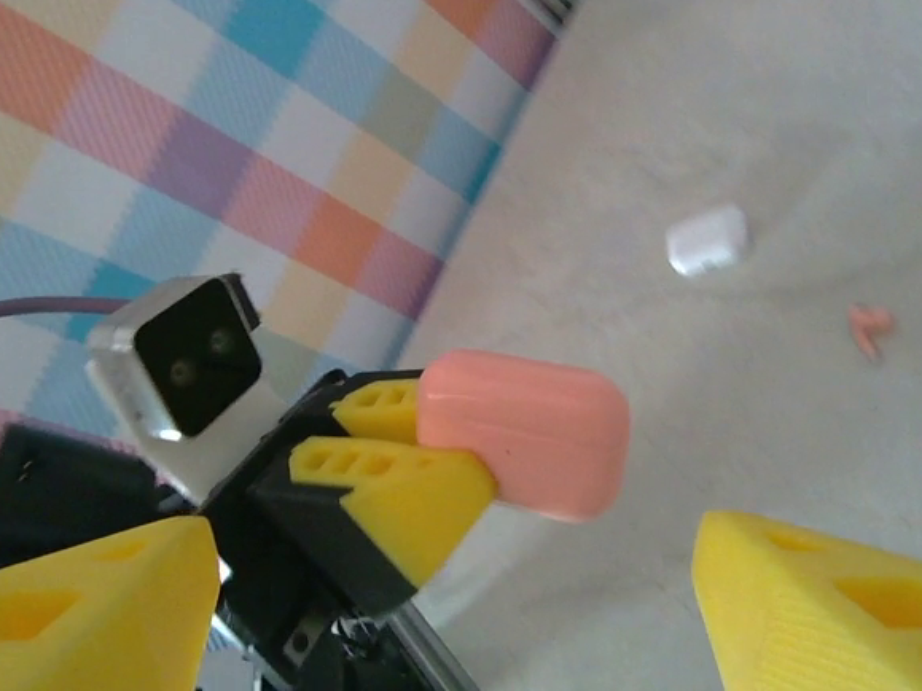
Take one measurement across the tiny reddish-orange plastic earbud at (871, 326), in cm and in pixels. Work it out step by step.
Actual size ≈ 3.0 cm
Endpoints: (871, 308), (871, 359)
Apparent size = 359 - 308 = 51 px
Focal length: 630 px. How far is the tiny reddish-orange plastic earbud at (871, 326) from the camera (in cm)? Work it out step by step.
Depth = focal length · actual size / apparent size = 630 · 3.0 / 51 = 37.1 cm
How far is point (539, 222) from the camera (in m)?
0.663
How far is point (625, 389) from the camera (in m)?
0.493
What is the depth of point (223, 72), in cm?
65.2
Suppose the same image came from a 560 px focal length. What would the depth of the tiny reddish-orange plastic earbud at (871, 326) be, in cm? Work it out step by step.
Depth = focal length · actual size / apparent size = 560 · 3.0 / 51 = 32.9 cm
